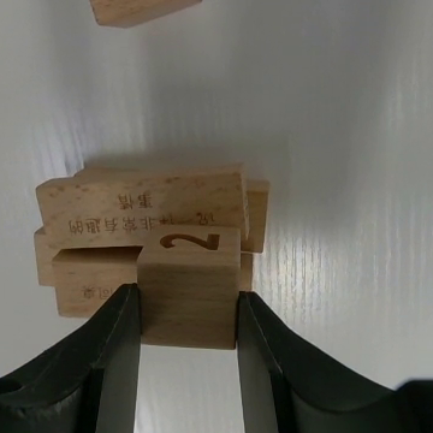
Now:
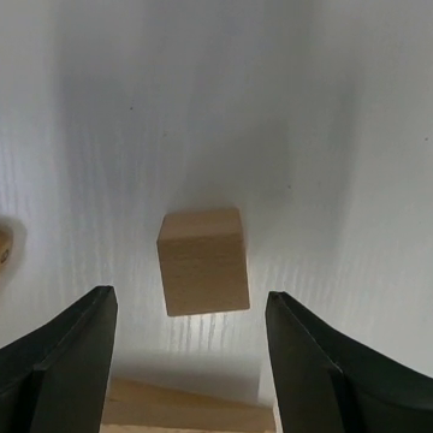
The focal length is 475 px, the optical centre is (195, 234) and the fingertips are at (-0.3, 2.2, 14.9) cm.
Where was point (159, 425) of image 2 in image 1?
[119, 178]
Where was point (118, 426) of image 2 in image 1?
[76, 188]
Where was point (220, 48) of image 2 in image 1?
out of view
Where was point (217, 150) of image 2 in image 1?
out of view
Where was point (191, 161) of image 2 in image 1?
out of view
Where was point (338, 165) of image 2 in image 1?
out of view
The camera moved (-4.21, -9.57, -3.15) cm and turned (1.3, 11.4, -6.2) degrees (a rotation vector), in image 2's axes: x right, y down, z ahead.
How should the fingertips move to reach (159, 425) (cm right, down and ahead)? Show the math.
Match in image 1: (119, 178)
Lens distortion: small
With the camera's turn undone = (119, 178) rotated by (-1.3, -11.4, 6.2) degrees = (24, 173)
Shift in y = 173 - 425 = -252 px
Pixels from centre = 173 - 234 = -61 px
Depth = (focal length · move down - pixels from centre · move ahead) / shift = (475 · (-9.57) - (-61) · (-3.15)) / (-252) = (-4545.75 - 192.15) / (-252) = -4737.9 / (-252) = 18.8 cm
Right of the camera = (x - centre x) · depth / focal length = (159 - 195) · 18.8 / 475 = -1.4 cm
Down from the camera = (y - centre y) · depth / focal length = (425 - 234) · 18.8 / 475 = 7.6 cm
Offset = (right, down, depth) - fingertips = (-1.4, 7.6, 18.8) - (-0.3, 2.2, 14.9) = (-1.1, 5.4, 3.9) cm
Would the fingertips close on that exact spot? no
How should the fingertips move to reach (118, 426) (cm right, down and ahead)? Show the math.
Match in image 1: (76, 188)
Lens distortion: small
With the camera's turn undone = (76, 188) rotated by (-1.3, -11.4, 6.2) degrees = (-25, 177)
Shift in y = 177 - 426 = -249 px
Pixels from centre = 177 - 234 = -57 px
Depth = (focal length · move down - pixels from centre · move ahead) / shift = (475 · (-9.57) - (-57) · (-3.15)) / (-249) = (-4545.75 - 179.55) / (-249) = -4725.3 / (-249) = 19.0 cm
Right of the camera = (x - centre x) · depth / focal length = (118 - 195) · 19.0 / 475 = -3.1 cm
Down from the camera = (y - centre y) · depth / focal length = (426 - 234) · 19.0 / 475 = 7.7 cm
Offset = (right, down, depth) - fingertips = (-3.1, 7.7, 19.0) - (-0.3, 2.2, 14.9) = (-2.8, 5.5, 4.1) cm
Would the fingertips close on that exact spot? no
